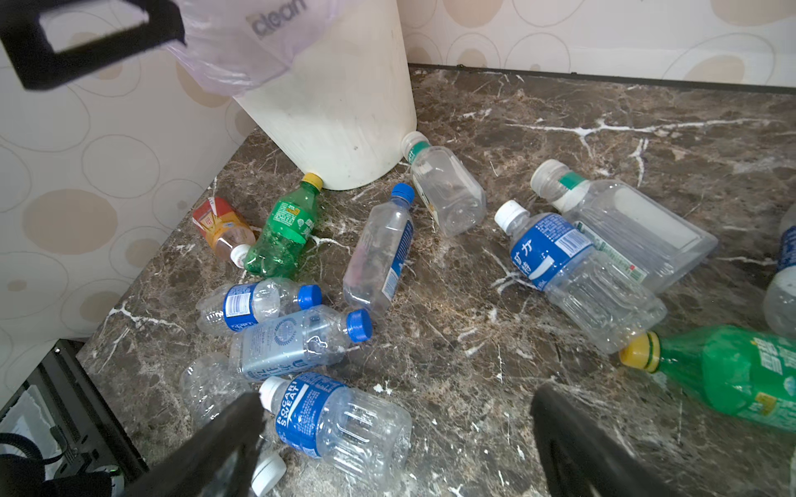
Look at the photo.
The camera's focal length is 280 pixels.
To approach the blue wrap label @ 551,242 from its side facing away from the gripper, should you come in from the right or left, in the camera's view?
right
Rotating the image by a full turn, which half holds the blue wrap label @ 551,242, right or left?
right
